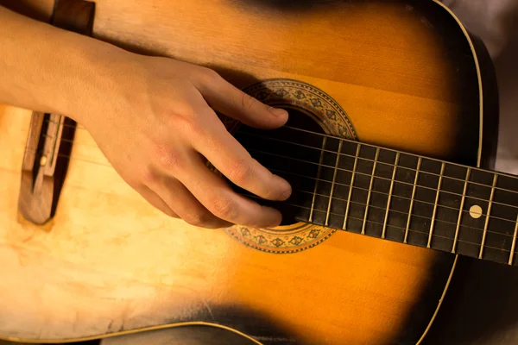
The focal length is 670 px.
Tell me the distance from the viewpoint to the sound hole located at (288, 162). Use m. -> 0.491 m
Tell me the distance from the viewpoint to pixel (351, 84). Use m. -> 0.493 m
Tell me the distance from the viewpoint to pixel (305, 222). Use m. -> 0.490 m
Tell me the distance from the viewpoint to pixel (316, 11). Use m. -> 0.496 m
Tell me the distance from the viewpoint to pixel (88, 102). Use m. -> 0.474 m
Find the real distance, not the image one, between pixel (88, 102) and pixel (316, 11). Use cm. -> 18.0 cm
